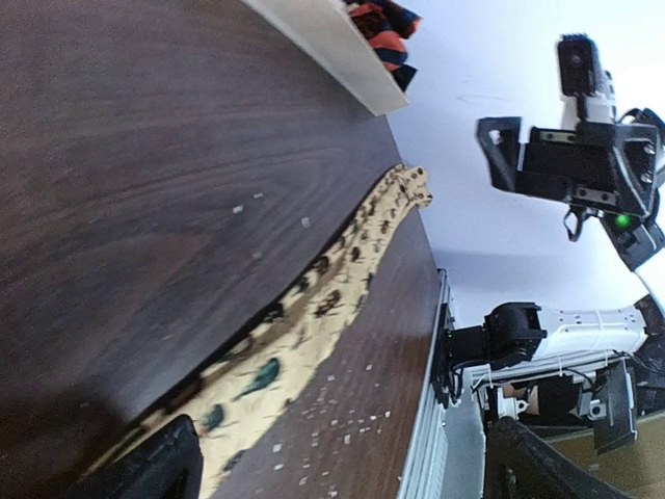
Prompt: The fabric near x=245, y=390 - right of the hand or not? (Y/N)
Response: N

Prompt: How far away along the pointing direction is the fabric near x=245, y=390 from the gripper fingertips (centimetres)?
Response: 3.8 centimeters

